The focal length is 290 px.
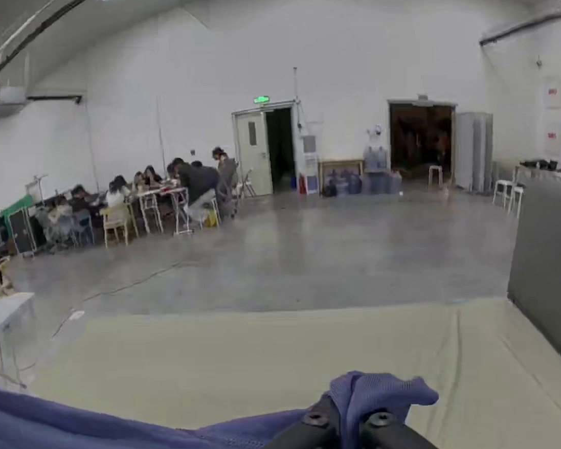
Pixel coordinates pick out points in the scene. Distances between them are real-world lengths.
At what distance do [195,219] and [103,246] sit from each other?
2.12 meters

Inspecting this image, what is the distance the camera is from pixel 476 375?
575mm

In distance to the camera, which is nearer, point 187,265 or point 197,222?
point 187,265

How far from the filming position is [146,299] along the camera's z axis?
2594mm

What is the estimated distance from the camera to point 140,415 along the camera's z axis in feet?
2.19

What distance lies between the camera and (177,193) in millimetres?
5004

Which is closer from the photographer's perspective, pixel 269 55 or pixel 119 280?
pixel 119 280

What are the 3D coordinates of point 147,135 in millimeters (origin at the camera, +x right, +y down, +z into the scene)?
(-3497, -2370, 7040)

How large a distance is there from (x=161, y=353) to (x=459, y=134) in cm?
682.5

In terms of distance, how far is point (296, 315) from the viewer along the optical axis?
3.448 feet

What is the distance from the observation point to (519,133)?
542.3cm

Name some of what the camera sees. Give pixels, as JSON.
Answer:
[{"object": "cloth", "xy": [95, 447]}]

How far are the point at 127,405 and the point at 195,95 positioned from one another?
716.1cm

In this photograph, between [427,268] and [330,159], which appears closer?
[427,268]

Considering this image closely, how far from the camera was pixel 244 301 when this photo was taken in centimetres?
230.4

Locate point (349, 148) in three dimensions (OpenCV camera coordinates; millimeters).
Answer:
(1504, -1765, 6419)

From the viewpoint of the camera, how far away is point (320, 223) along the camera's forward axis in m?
4.25

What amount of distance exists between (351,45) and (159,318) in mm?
6719
